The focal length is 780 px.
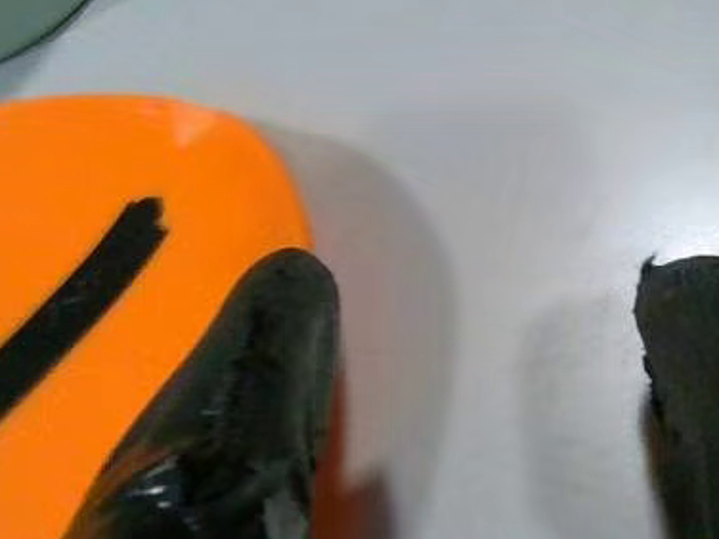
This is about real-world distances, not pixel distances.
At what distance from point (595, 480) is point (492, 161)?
0.217 feet

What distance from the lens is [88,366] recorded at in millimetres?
163

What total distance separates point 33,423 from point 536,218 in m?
0.105

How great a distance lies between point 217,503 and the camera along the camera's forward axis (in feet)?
0.212

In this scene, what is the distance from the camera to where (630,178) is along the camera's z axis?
0.447 feet

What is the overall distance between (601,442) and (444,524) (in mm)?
26

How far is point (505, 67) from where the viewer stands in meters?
0.161

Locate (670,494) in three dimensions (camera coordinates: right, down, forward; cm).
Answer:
(4.2, 3.1, 10.4)

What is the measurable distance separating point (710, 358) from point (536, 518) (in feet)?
0.149

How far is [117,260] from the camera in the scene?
0.173 meters

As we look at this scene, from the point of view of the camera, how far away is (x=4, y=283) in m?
0.184

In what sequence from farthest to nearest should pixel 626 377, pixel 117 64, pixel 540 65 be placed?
pixel 117 64 > pixel 540 65 > pixel 626 377

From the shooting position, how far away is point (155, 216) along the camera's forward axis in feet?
0.567

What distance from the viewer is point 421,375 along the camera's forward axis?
13.2cm

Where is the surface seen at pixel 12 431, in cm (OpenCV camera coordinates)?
(-6.7, 3.1, 16.1)

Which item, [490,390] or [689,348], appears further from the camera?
[490,390]

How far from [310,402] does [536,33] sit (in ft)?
0.374

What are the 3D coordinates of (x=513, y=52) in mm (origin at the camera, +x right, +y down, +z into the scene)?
(33, -47, 163)

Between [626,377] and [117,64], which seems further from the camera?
[117,64]

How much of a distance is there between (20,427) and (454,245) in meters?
0.092

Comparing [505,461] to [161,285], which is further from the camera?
[161,285]

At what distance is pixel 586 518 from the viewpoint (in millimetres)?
108

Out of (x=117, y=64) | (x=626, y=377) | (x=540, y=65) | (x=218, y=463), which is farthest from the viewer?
(x=117, y=64)
